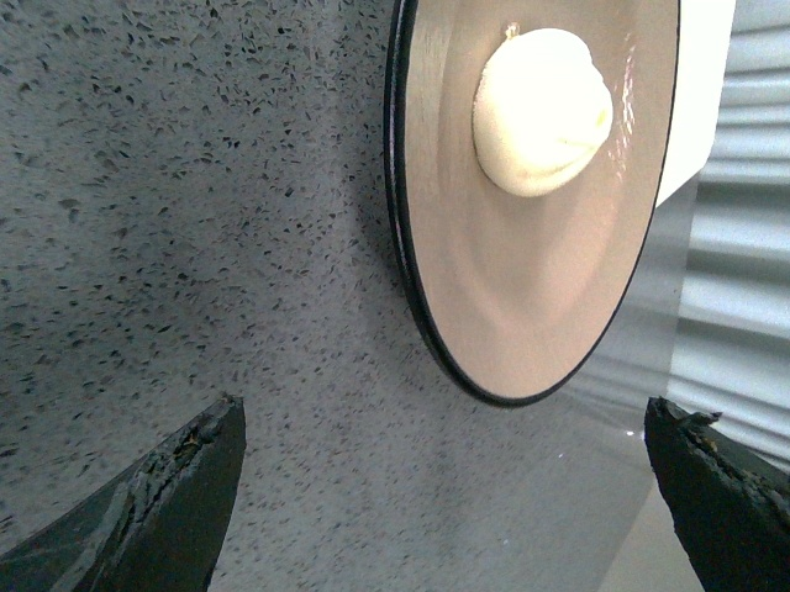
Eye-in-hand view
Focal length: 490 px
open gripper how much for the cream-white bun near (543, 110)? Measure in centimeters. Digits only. 4.9
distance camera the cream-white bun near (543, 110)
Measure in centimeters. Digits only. 16.0
